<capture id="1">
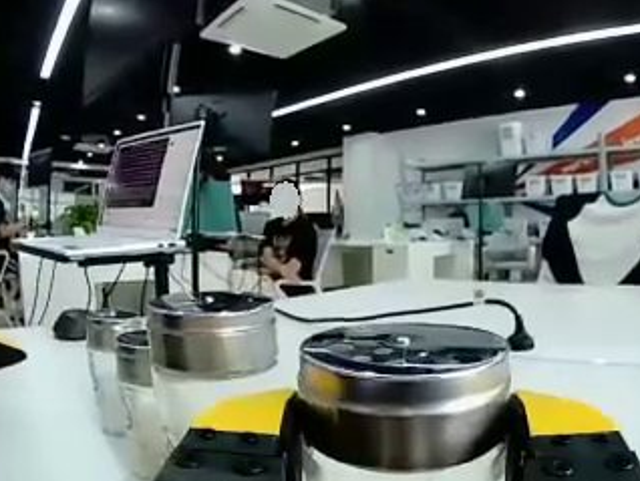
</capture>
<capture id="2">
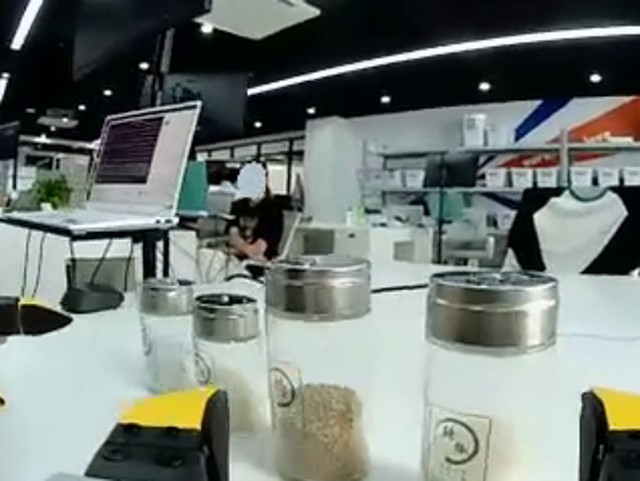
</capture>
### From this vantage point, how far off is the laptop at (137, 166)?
0.865 meters.

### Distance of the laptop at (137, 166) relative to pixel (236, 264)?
1.721 meters.

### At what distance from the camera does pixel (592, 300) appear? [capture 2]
0.619 meters.

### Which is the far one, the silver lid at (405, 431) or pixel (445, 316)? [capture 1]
Pixel (445, 316).

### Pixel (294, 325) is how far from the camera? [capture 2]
0.194 meters.

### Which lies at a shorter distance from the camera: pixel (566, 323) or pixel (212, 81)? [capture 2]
Pixel (566, 323).

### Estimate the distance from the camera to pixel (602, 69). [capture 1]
4.018 meters.

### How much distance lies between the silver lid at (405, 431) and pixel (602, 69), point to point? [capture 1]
5.590 meters.

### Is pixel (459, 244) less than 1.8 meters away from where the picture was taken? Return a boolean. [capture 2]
False

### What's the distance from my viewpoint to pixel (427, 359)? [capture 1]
0.093 meters.

